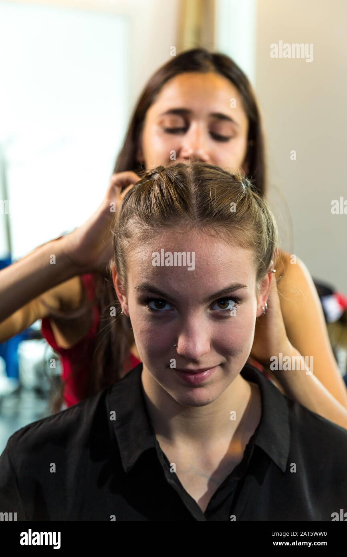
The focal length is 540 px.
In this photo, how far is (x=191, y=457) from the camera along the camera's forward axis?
0.69 metres

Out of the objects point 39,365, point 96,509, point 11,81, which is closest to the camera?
point 96,509

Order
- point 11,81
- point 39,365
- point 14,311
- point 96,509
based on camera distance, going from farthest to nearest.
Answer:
point 39,365 → point 11,81 → point 14,311 → point 96,509

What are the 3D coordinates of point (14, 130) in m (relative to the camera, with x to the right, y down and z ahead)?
(-0.32, -0.30, 1.07)

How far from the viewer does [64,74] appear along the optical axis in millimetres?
1118

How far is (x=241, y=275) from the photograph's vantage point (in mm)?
626

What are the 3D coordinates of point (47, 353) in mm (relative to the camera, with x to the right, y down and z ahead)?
(-276, 164, 1175)

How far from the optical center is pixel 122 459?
675 mm

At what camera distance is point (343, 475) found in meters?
0.69

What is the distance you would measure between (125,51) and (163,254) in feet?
2.34

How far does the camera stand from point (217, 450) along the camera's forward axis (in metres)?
0.69

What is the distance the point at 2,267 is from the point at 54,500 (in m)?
0.54

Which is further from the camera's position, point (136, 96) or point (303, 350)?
point (136, 96)

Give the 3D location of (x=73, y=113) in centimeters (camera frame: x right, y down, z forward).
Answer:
(-21, -35, 114)

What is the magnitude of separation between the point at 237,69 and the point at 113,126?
35 cm

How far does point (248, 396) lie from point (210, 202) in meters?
0.27

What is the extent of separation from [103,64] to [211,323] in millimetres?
775

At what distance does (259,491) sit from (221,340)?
21 centimetres

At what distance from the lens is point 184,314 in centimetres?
61

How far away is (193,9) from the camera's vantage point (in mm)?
1125

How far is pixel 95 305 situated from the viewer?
903 mm

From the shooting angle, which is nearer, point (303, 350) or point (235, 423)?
point (235, 423)
